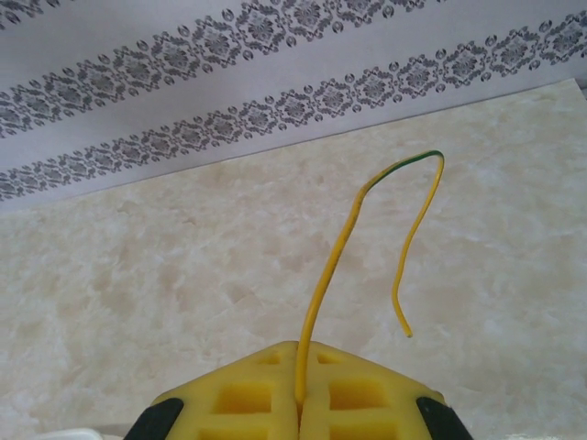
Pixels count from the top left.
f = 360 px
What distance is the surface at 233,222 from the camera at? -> 22.4 in from the camera.
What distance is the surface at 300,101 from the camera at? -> 20.9 in from the camera.
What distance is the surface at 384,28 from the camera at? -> 17.1 in from the camera.
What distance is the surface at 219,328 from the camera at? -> 19.4 in from the camera.
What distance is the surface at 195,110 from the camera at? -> 21.4 in from the camera.
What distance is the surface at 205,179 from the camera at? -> 24.9 in from the camera.
